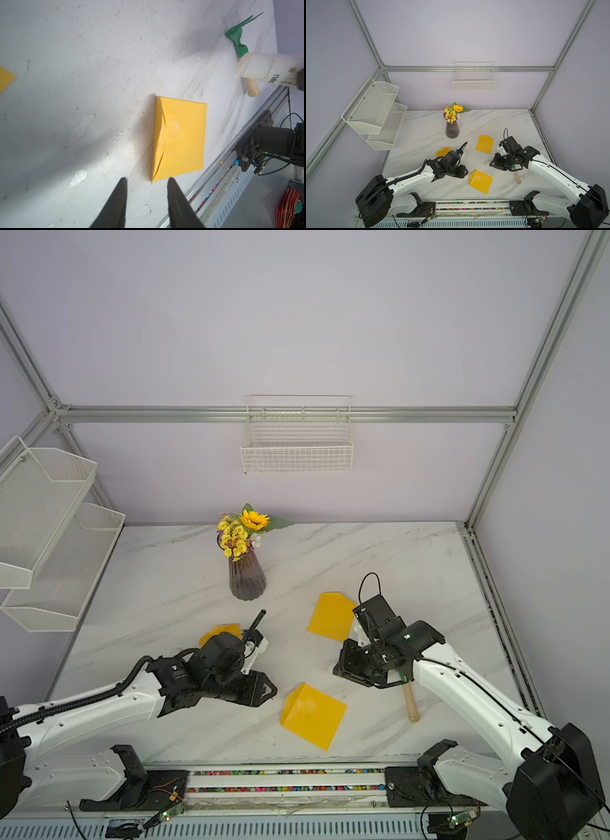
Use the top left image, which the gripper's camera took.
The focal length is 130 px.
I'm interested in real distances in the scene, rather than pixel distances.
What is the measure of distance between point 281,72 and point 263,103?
33.6 cm

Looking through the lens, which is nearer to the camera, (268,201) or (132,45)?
(132,45)

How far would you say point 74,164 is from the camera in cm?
12.7

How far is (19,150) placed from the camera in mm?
105

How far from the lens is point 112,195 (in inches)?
3.00

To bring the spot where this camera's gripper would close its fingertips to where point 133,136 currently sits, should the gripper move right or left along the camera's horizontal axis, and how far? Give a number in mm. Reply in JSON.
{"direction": "left", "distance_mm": 22}

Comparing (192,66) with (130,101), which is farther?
(192,66)

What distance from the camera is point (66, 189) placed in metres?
0.12

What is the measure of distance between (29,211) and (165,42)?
0.746 feet

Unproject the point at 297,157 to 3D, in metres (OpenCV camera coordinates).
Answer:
(0.275, 0.077, 0.249)

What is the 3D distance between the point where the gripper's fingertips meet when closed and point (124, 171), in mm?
70

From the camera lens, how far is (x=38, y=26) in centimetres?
10.7

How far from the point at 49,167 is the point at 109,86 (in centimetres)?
9.3

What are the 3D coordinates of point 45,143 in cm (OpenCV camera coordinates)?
(-9.7, 2.5, 11.4)

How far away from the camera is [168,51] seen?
0.18m

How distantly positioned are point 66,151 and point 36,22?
0.360 ft

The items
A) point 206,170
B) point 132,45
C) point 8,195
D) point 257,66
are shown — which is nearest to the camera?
point 8,195

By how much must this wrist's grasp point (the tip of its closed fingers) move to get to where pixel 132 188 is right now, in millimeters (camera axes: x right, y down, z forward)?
(-23, 39, 67)

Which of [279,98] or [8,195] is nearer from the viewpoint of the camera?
[8,195]

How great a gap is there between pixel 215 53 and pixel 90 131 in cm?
24.9

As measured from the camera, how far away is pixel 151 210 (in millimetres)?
180

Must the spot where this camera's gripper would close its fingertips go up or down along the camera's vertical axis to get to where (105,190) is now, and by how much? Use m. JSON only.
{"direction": "down", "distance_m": 0.032}

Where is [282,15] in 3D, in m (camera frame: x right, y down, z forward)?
(0.416, -0.294, 0.413)

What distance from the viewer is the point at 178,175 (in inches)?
8.14

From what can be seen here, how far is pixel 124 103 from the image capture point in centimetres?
15.2

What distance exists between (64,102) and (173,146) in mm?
150

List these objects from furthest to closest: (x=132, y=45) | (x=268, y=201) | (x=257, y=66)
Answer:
(x=268, y=201), (x=132, y=45), (x=257, y=66)
